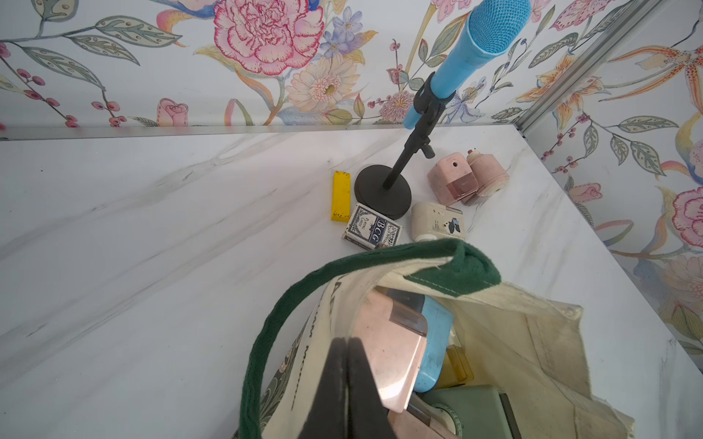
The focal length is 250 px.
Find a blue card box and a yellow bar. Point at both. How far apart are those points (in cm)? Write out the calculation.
Blue card box: pixel (372, 231), depth ≈ 40.1 cm
Yellow bar: pixel (341, 196), depth ≈ 42.3 cm
Offset in the image plane ≈ 7.6 cm
Depth offset = 42.3 - 40.1 = 2.2 cm
Distance = √(offset in the image plane² + depth offset²) = √(7.6² + 2.2²) = 7.9 cm
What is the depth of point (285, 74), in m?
0.424
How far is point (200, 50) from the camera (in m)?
0.358
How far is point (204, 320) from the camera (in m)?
0.302
